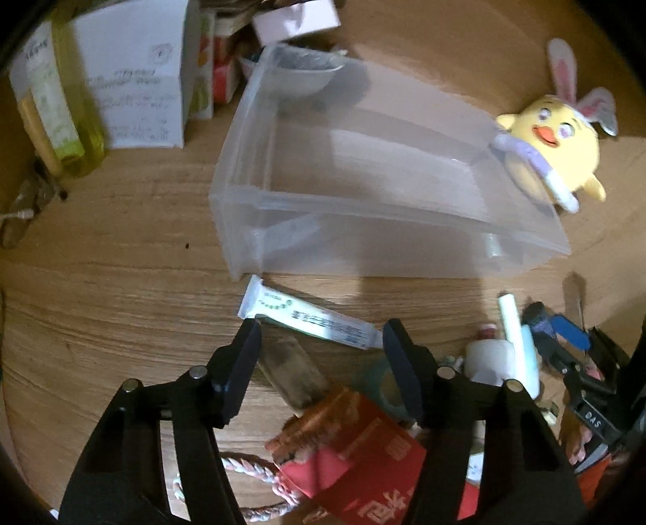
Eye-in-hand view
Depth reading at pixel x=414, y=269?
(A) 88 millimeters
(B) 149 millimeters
(B) 149 millimeters
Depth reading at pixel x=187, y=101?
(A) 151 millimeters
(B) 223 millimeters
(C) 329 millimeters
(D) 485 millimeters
(A) 151 millimeters
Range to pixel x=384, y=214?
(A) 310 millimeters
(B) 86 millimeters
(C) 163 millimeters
(B) 86 millimeters
